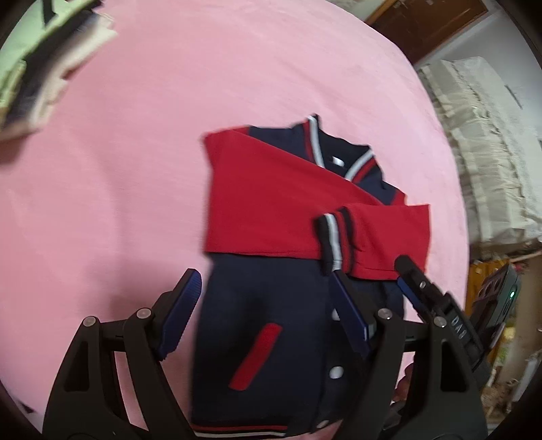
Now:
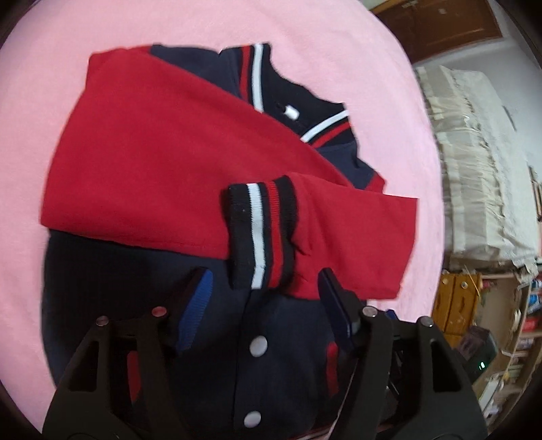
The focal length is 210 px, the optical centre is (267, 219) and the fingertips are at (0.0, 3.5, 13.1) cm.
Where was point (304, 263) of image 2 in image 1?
[360, 256]
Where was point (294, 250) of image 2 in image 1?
[353, 249]
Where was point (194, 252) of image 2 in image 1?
[302, 256]
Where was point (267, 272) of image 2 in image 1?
[342, 263]
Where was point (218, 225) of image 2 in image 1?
[313, 239]
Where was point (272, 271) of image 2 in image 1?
[344, 262]
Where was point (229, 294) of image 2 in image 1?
[322, 280]
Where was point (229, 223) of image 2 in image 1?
[320, 237]
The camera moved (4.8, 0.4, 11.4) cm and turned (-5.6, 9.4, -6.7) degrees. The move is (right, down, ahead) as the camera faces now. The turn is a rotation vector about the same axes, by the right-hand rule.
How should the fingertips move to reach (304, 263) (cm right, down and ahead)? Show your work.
Same point in image 1: (360, 256)
Lens distortion: too large to triangulate
Depth by eye ≈ 16.2 cm
Right of the camera = (x - centre x) · depth / focal length = (304 - 267) · 16.2 / 210 = 2.9 cm
Down from the camera = (y - centre y) · depth / focal length = (263 - 219) · 16.2 / 210 = 3.4 cm
Offset = (right, down, depth) - fingertips = (2.9, 3.4, 16.2) - (0.0, 3.5, 13.1) = (2.9, -0.1, 3.1) cm
Would closing now pinch that exact spot? no
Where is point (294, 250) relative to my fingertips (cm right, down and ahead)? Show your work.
Same point in image 1: (353, 249)
Lens distortion: too large to triangulate
Depth by eye ≈ 15.8 cm
Right of the camera = (x - centre x) · depth / focal length = (294 - 267) · 15.8 / 210 = 2.0 cm
Down from the camera = (y - centre y) · depth / focal length = (250 - 219) · 15.8 / 210 = 2.3 cm
Offset = (right, down, depth) - fingertips = (2.0, 2.3, 15.8) - (0.0, 3.5, 13.1) = (2.0, -1.2, 2.7) cm
Would closing now pinch that exact spot? no
